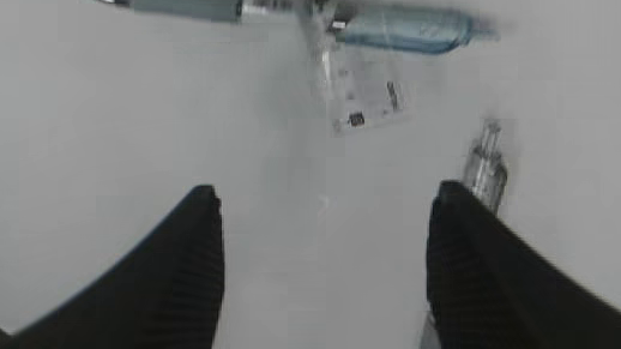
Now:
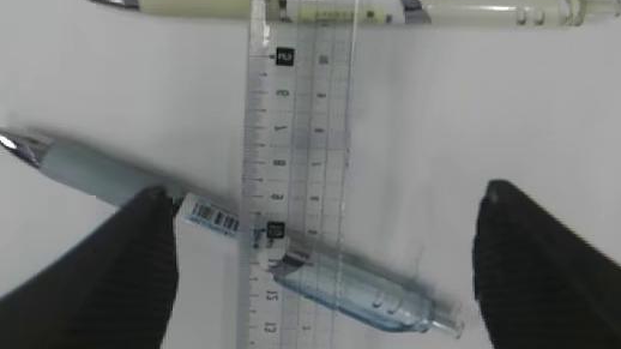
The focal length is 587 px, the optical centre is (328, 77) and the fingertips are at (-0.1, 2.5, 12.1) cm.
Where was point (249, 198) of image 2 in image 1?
out of view
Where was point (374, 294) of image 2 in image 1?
[418, 25]
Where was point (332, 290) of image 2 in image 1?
[381, 31]
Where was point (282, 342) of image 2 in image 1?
[356, 81]
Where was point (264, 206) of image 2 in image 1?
out of view
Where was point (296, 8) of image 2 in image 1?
out of view
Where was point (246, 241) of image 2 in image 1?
[301, 12]
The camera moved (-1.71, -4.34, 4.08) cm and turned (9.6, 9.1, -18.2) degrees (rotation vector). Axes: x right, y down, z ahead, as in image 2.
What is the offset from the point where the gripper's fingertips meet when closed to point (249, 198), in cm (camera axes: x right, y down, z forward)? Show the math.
Match in image 1: out of view, so can't triangulate
Estimated depth ≈ 16.9 cm
Right of the camera = (x − centre x) × depth / focal length = (249 − 328) × 16.9 / 587 = -2.3 cm
Down from the camera = (y − centre y) × depth / focal length = (198 − 77) × 16.9 / 587 = 3.5 cm
From the fingertips = (right, down, depth) − fingertips = (-2.3, 3.5, 16.9) − (-0.1, 2.5, 12.1) = (-2.2, 1.0, 4.8) cm
Between the fingers? no
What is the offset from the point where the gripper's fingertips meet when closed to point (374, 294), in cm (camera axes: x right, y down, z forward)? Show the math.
Match in image 1: (418, 25)
Lens distortion: small
Without the rotation = (418, 25) rotated by (-9.6, -9.1, 18.2) degrees = (322, 138)
Parallax in y = 138 − 294 = -156 px
Pixels from centre = 138 − 77 = 61 px
Depth = (focal length × move down − pixels from centre × move ahead) / parallax = (587 × (-4.34) − 61 × 4.08) / (-156) = (-2547.58 − 248.88) / (-156) = -2796.46 / (-156) = 17.9 cm
Right of the camera = (x − centre x) × depth / focal length = (374 − 328) × 17.9 / 587 = 1.4 cm
Down from the camera = (y − centre y) × depth / focal length = (294 − 77) × 17.9 / 587 = 6.6 cm
From the fingertips = (right, down, depth) − fingertips = (1.4, 6.6, 17.9) − (-0.1, 2.5, 12.1) = (1.5, 4.1, 5.8) cm
Between the fingers? no
